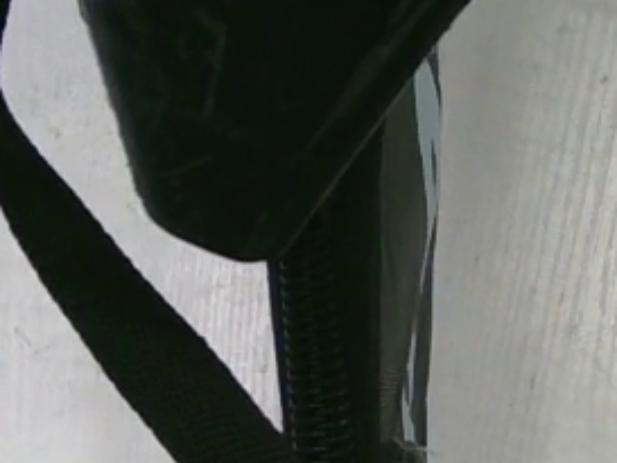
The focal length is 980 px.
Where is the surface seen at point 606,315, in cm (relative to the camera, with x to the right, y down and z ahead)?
(9.9, 2.8, 31.7)

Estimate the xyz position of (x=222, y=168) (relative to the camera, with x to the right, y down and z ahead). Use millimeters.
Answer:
(-7, -5, 81)

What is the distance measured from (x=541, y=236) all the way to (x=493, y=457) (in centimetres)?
7.7

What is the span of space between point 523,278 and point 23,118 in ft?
0.551

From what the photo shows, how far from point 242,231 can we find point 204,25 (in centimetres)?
1.7

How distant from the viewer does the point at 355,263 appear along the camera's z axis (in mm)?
110

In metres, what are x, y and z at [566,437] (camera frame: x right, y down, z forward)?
(0.088, 0.070, 0.323)

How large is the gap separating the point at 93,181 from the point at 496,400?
150mm

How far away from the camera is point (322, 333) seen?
10.8cm

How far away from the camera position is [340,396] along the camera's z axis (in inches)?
4.24

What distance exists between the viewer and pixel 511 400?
0.323m

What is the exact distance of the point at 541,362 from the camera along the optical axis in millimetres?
320

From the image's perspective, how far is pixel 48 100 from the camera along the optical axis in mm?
322

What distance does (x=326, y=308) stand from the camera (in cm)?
10.9

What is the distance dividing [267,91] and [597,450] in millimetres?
277

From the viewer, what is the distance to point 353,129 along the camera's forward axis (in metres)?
0.082

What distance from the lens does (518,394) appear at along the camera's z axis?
32.2 cm
